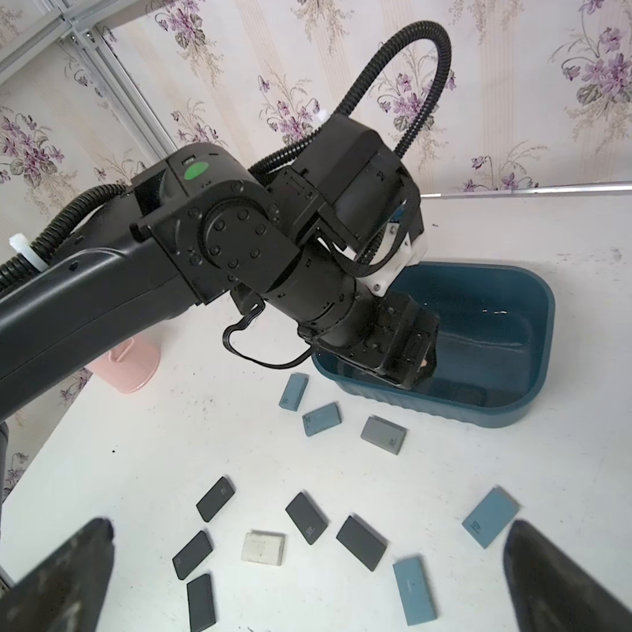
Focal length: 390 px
The arm must reach the white eraser located at x=263, y=547, starting from the grey eraser located at x=380, y=433; which direction across the image is that, left or right? left
Trimming the picture from its left side, which would disappear sooner: the white eraser located at x=263, y=547 or the grey eraser located at x=380, y=433? the white eraser
